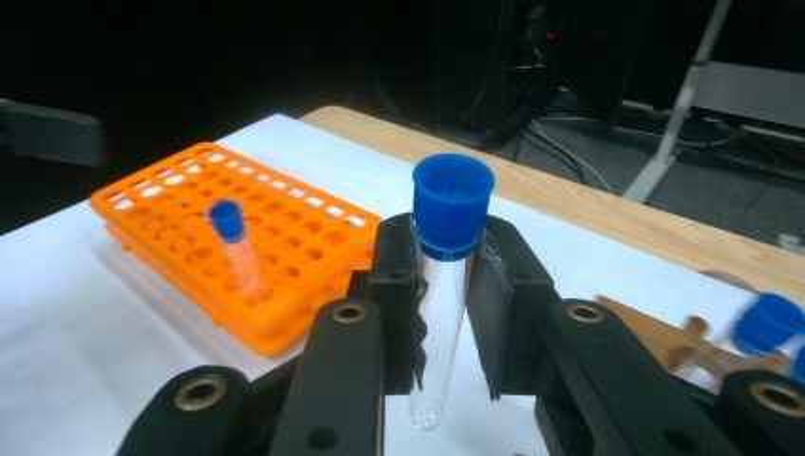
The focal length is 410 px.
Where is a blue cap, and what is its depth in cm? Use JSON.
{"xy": [454, 179], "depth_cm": 7.3}
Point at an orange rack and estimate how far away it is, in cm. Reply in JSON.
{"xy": [308, 232], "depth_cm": 31.2}
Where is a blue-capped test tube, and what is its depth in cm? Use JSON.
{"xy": [224, 211], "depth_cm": 21.1}
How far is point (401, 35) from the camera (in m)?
1.447
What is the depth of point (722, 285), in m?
0.306
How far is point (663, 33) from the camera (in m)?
1.710
